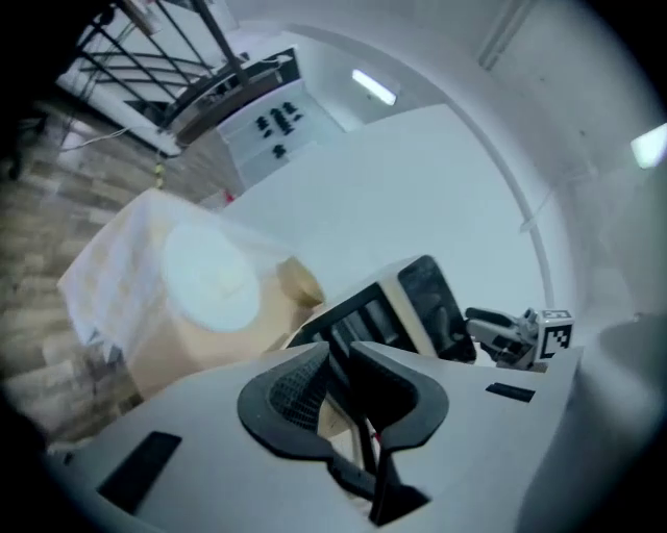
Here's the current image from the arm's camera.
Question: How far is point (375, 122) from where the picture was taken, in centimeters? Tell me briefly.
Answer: Seen from the camera, point (375, 122) lies at a depth of 71.7 cm.

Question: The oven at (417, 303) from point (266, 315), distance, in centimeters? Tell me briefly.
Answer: Measured in 3D, the distance from the oven at (417, 303) to point (266, 315) is 24.4 cm.

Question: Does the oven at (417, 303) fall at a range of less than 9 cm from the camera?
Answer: no

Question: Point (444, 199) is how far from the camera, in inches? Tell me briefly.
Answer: Along the camera's viewing axis, point (444, 199) is 27.0 in out.

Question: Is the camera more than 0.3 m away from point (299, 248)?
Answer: yes

